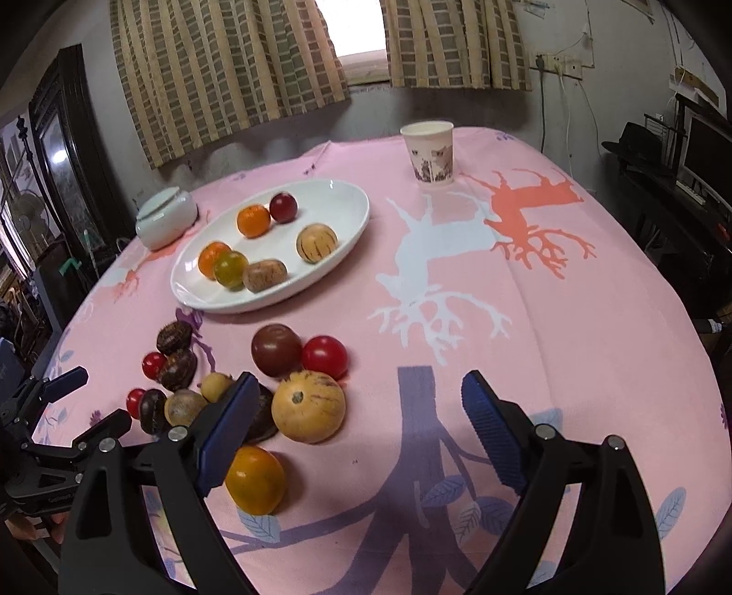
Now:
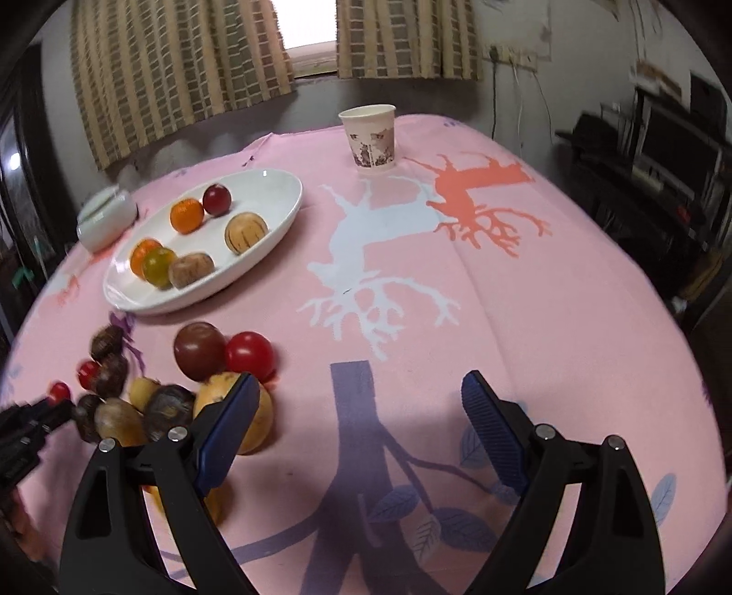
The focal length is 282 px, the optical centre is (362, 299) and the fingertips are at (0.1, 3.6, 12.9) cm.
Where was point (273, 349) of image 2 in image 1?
[346, 352]
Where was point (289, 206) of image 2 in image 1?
[358, 220]
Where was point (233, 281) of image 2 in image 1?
[306, 287]
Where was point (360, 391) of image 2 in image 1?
[422, 392]
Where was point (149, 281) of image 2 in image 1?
[220, 281]
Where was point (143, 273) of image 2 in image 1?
[214, 274]
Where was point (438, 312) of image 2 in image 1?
[493, 326]
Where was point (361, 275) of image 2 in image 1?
[425, 288]
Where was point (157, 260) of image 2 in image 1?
[229, 263]
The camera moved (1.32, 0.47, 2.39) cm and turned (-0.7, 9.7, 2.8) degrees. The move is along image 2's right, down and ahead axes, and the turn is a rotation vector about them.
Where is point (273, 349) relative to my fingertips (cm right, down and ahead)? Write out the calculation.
Match in image 1: (346, 352)
Lens distortion: too large to triangulate
Estimated depth ≈ 16.2 cm
Right of the camera ≈ -5.4 cm
Down from the camera ≈ 3.1 cm
From the fingertips = (right, down, depth) - fingertips = (-5.4, 3.1, 16.2) - (0.1, 3.6, 12.9) = (-5.5, -0.5, 3.3) cm
Between the fingers? no
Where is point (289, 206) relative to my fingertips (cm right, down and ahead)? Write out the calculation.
Match in image 1: (358, 220)
Lens distortion: too large to triangulate
Estimated depth ≈ 27.4 cm
Right of the camera ≈ -7.5 cm
Down from the camera ≈ -9.6 cm
From the fingertips = (right, down, depth) - fingertips = (-7.5, -9.6, 27.4) - (0.1, 3.6, 12.9) = (-7.6, -13.2, 14.5) cm
Between the fingers? no
